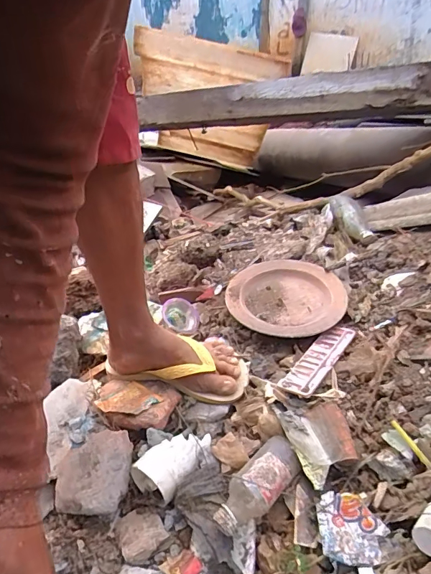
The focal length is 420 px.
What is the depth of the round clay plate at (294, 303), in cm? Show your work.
Endpoints: (224, 299), (348, 299)
True span ≈ 20.9 cm
Span in pixels = 348 − 224 = 124 px
Depth = focal length × true span / span in pixels = 420 × 20.9 / 124 = 70.8 cm
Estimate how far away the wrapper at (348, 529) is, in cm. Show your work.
Endpoints: (353, 493), (353, 566)
True span ≈ 7.9 cm
Span in pixels = 566 − 493 = 73 px
Depth = focal length × true span / span in pixels = 420 × 7.9 / 73 = 45.5 cm
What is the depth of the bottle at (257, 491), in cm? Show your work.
Endpoints: (218, 525), (294, 451)
True span ≈ 12.5 cm
Span in pixels = √((294 − 218)² + (525 − 451)²) = 106 px
Depth = focal length × true span / span in pixels = 420 × 12.5 / 106 = 49.5 cm
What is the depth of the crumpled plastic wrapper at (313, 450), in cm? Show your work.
Endpoints: (277, 404), (321, 490)
True span ≈ 11.9 cm
Span in pixels = √((321 − 277)² + (490 − 404)²) = 97 px
Depth = focal length × true span / span in pixels = 420 × 11.9 / 97 = 51.5 cm
